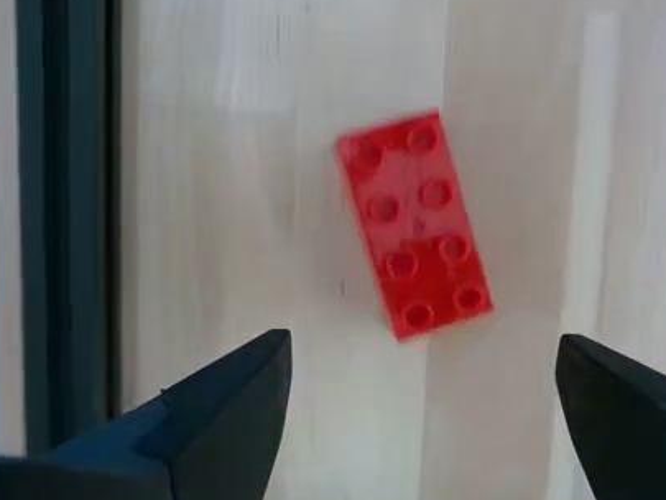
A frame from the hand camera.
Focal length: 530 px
The distance between the lens and point (586, 232) is 17.6 cm.
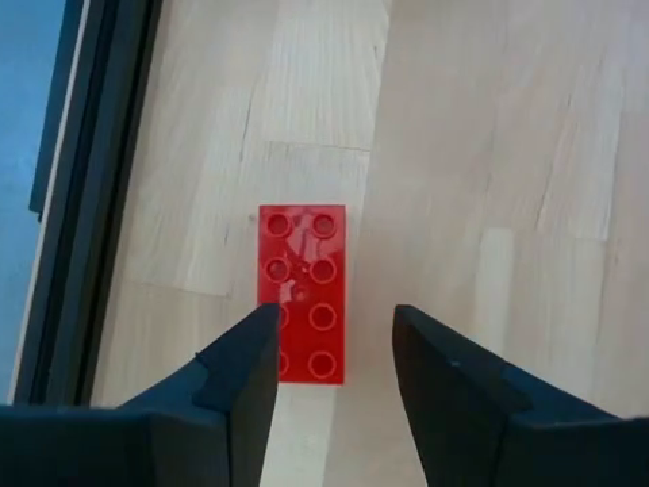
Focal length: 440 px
The distance between the lens and point (102, 122) is 17.1 cm.
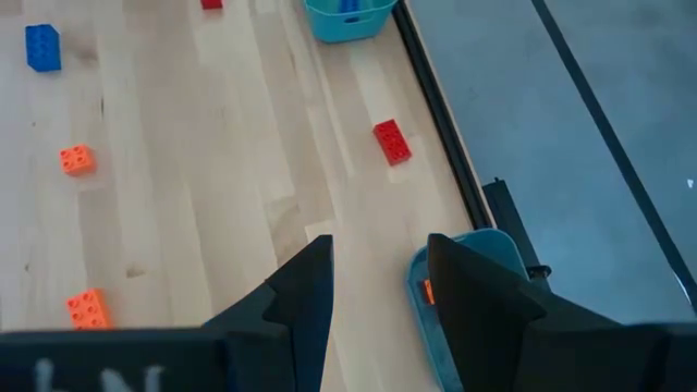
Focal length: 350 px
The distance between the lens and point (387, 33) is 60.8 cm.
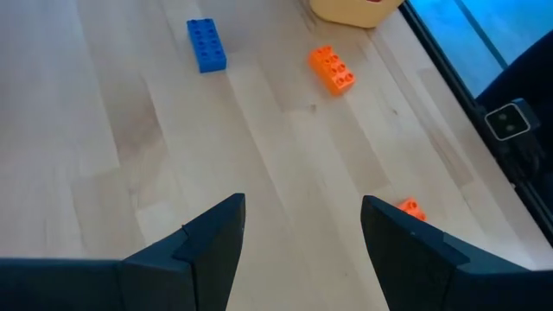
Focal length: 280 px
The distance between the lens and point (314, 52) is 37.3 cm.
